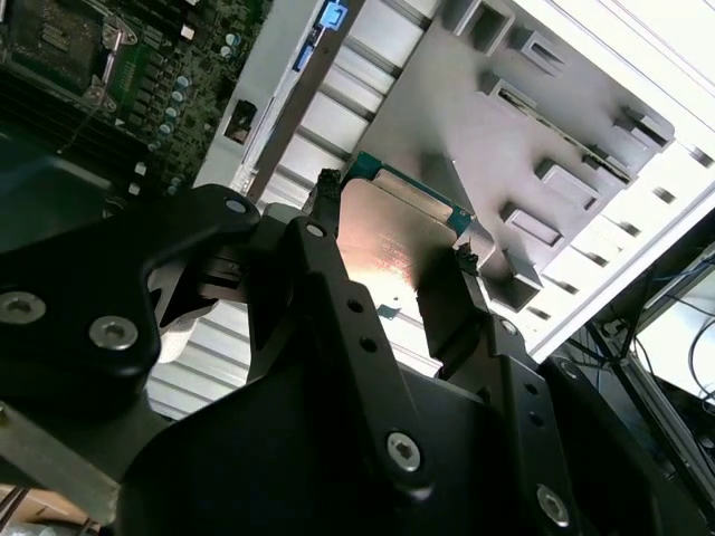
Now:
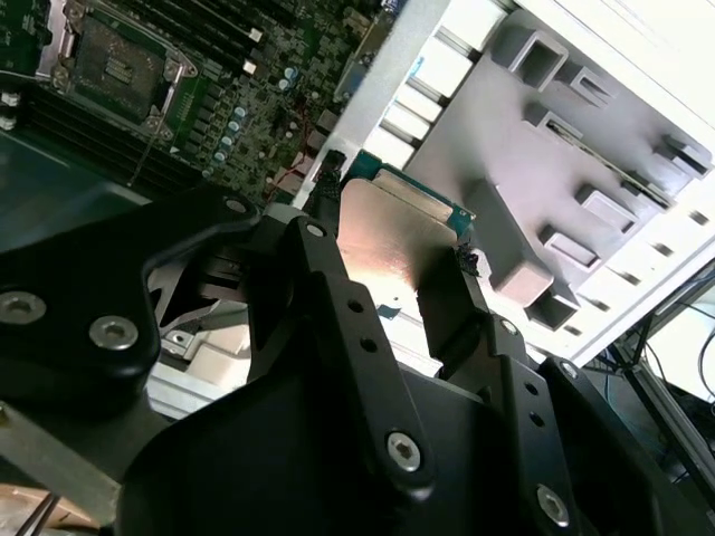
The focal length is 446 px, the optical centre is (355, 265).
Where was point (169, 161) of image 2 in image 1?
[113, 133]
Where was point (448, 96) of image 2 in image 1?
[400, 66]
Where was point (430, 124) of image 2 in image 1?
[383, 96]
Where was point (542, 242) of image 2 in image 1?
[503, 220]
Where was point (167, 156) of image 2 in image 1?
[112, 129]
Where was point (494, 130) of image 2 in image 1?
[448, 101]
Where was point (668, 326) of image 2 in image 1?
[657, 321]
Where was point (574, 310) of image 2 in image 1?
[537, 291]
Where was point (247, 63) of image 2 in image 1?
[184, 27]
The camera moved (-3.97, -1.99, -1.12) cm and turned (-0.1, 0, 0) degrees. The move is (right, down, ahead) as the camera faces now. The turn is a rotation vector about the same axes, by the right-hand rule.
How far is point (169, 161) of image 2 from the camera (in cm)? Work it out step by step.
Same point in image 1: (113, 133)
Lens distortion: small
Without the rotation = (113, 133) rotated by (0.1, 0, 0) degrees = (113, 132)
Parallax in x = 113 − 169 = -56 px
Pixels from centre = 113 − 355 = -242 px
Depth = (focal length × move right − pixels from centre × move ahead) / parallax = (446 × (-3.97) − (-242) × (-1.12)) / (-56) = (-1770.62 − 271.04) / (-56) = -2041.66 / (-56) = 36.5 cm
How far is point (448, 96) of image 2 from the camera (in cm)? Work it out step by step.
Same point in image 1: (400, 66)
Lens distortion: small
Without the rotation = (400, 66) rotated by (0.1, 0, 0) degrees = (400, 65)
Parallax in x = 400 − 448 = -48 px
Pixels from centre = 400 − 355 = 45 px
Depth = (focal length × move right − pixels from centre × move ahead) / parallax = (446 × (-3.97) − 45 × (-1.12)) / (-48) = (-1770.62 − (-50.4)) / (-48) = -1720.22 / (-48) = 35.8 cm
